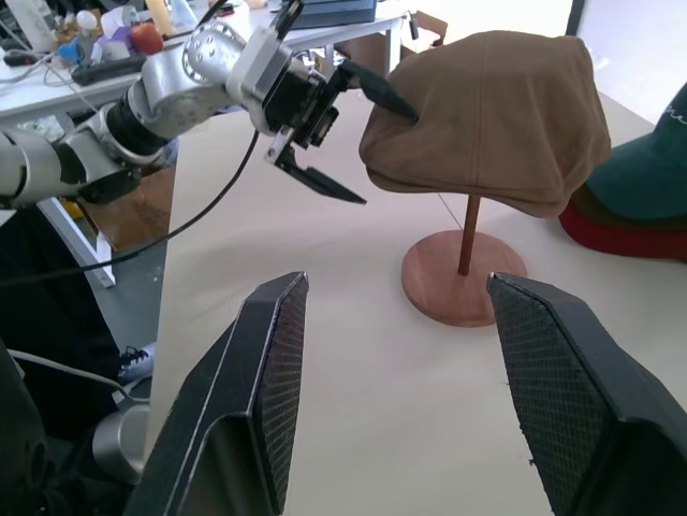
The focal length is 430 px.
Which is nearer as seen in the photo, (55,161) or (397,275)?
(55,161)

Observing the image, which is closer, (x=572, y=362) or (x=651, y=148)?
(x=572, y=362)

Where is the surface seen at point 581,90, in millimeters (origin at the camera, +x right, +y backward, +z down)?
(184, -318, -126)

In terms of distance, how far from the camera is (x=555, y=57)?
319 mm

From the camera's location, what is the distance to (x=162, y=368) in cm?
43.2

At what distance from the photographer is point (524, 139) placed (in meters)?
0.305

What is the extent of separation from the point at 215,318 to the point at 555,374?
0.442m

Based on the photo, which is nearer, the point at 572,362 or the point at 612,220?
the point at 572,362

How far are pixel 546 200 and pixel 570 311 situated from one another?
0.268 m

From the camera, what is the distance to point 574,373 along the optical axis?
2.57 inches

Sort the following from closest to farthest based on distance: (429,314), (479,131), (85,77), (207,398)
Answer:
(207,398) → (479,131) → (429,314) → (85,77)

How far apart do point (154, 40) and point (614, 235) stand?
1.387m

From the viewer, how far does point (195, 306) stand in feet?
1.600

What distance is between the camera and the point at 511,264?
0.486m

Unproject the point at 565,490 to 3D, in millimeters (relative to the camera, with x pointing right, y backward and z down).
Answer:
(37, -69, 38)

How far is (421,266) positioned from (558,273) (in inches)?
6.09

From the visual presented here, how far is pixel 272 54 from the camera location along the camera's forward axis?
1.141 feet

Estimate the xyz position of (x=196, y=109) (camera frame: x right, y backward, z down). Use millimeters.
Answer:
(-131, -389, -137)

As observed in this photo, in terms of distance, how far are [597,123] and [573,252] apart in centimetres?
22.2

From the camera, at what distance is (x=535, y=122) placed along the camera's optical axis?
0.995 ft

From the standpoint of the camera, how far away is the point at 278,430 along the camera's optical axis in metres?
0.069

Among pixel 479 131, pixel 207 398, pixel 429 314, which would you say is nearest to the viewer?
pixel 207 398

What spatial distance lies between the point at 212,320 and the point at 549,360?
0.440 m
